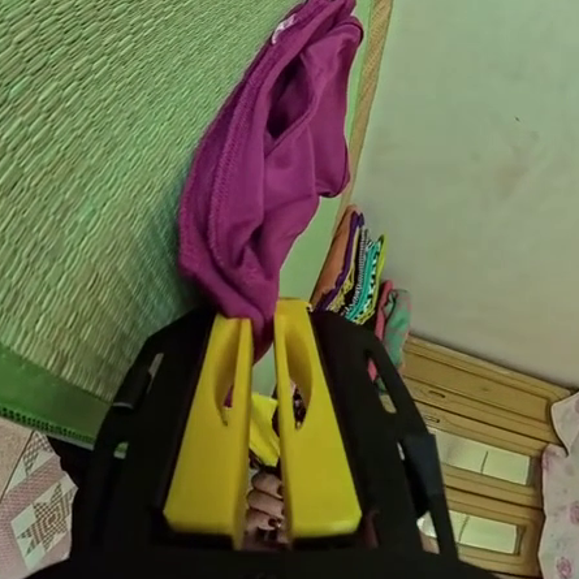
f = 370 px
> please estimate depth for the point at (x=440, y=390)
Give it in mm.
About 1641 millimetres from the camera.
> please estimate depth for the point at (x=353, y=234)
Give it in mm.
About 1146 millimetres from the camera.
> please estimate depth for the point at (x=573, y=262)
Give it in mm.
About 1044 millimetres from the camera.
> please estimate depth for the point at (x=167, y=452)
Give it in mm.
About 70 millimetres from the camera.
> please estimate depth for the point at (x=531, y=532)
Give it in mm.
About 1294 millimetres from the camera.
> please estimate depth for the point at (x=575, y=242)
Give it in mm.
About 981 millimetres from the camera.
